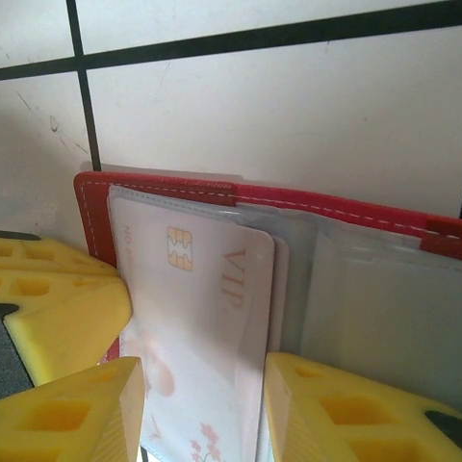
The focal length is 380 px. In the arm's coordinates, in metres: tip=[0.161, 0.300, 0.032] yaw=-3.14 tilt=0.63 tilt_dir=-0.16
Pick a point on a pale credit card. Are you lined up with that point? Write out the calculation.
Pale credit card: at (196, 273)
Spot straight below the gripper: (227, 351)
Offset right in the image ≈ -0.010 m
Offset up in the image ≈ 0.020 m
Image right, in the arm's axes = (cos(yaw), sin(yaw)) = (cos(-3.14), sin(-3.14)) = (-1.000, -0.002)
Image up, in the arm's axes = (-sin(yaw), cos(yaw)) = (0.002, -1.000)
Move = offset right × image right + offset up × image up = -0.010 × (-1.000, -0.002) + 0.020 × (0.002, -1.000) = (0.010, -0.020) m
New position = tip + move = (0.161, 0.300) + (0.010, -0.020) = (0.171, 0.280) m
Distance to move = √(0.010² + (-0.020)²) = 0.022 m
Lined up (within 0.02 m)? 0.022 ≥ 0.02, so no
